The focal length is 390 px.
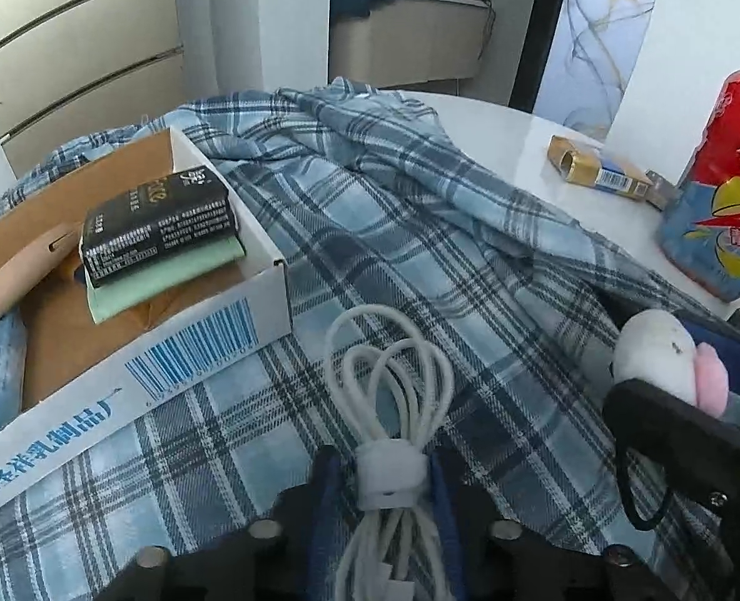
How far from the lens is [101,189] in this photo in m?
0.211

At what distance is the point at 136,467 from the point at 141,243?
8.5 cm

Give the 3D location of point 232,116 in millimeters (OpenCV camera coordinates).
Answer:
(-108, -148, 266)

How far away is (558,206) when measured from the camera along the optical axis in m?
0.246

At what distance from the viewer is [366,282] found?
0.568 ft

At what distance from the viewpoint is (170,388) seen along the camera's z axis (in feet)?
0.428

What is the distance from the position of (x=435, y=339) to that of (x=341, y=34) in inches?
53.84

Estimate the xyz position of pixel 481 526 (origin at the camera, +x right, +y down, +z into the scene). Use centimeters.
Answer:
(2.5, 4.9, 7.1)

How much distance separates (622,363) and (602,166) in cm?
25.1

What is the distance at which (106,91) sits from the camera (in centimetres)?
68.0

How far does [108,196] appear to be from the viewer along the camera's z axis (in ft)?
0.713

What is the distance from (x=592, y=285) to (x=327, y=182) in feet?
0.501

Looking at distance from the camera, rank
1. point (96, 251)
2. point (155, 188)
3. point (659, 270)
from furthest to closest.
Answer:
point (659, 270), point (155, 188), point (96, 251)

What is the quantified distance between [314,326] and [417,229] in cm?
8.2

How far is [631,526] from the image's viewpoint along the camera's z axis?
0.103 metres

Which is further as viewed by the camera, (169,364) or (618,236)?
(618,236)

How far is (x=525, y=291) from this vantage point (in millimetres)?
169

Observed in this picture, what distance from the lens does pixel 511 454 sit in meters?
0.125

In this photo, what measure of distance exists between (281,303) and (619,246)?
219 mm

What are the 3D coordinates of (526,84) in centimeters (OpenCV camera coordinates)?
(74.2, -110.1, 157.1)

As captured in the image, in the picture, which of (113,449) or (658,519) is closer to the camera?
(658,519)

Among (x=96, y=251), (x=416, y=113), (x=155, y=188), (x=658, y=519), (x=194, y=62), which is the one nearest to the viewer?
(x=658, y=519)

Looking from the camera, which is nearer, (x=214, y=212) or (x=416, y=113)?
(x=214, y=212)
